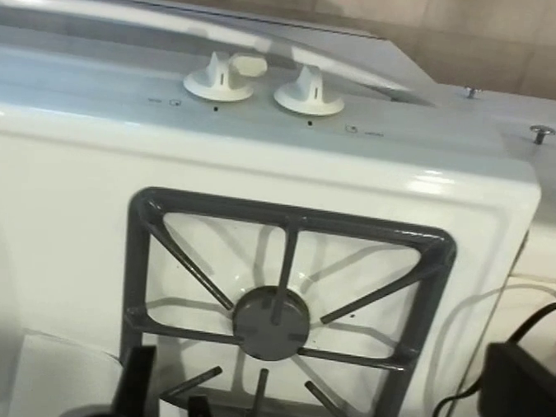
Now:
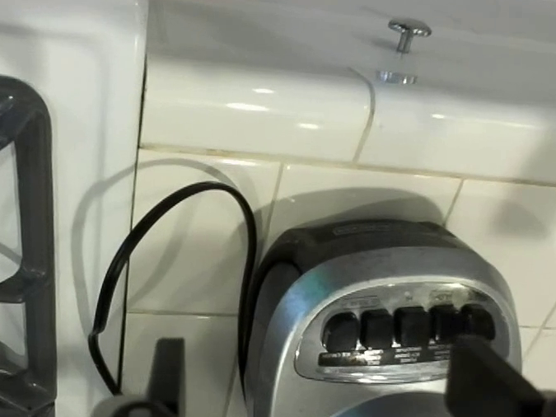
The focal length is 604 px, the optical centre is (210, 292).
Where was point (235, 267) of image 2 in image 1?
[555, 362]
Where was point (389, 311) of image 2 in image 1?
out of view
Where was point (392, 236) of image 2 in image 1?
out of view
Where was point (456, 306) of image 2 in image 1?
out of view
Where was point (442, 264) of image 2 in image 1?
out of view
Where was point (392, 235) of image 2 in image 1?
out of view
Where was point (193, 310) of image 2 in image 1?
hidden
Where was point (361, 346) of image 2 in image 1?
out of view
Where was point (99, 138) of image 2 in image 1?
[483, 268]
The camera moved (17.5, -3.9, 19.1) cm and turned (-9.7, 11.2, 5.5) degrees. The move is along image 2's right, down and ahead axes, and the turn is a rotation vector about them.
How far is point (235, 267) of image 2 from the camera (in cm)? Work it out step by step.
In image 1: (555, 362)
Lens distortion: small
Corrected for the turn = (555, 362) rotated by (9.7, -11.2, -5.5) degrees = (412, 233)
Disparity in x = 412 - 235 = 177 px
Pixels from centre = 412 - 210 = 202 px
Depth = (focal length * move right - pixels from centre * move ahead) / disparity = (604 * 17.5 - 202 * 19.1) / 177 = (10570 - 3858.2) / 177 = 6711.8 / 177 = 37.9 cm
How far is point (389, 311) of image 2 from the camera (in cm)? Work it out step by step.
In image 1: out of view, so can't triangulate
Depth ≈ 30.5 cm
